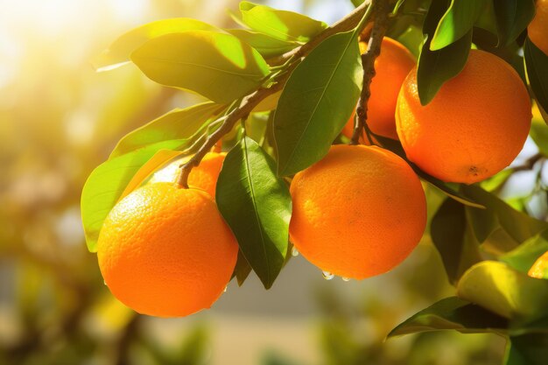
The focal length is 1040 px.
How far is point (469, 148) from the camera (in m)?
0.55
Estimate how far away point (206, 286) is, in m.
0.57
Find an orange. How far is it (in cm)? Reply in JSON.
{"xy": [165, 251], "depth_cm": 56.1}
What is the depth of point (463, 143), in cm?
55.1
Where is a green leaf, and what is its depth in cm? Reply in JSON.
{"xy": [255, 208], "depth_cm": 56.5}
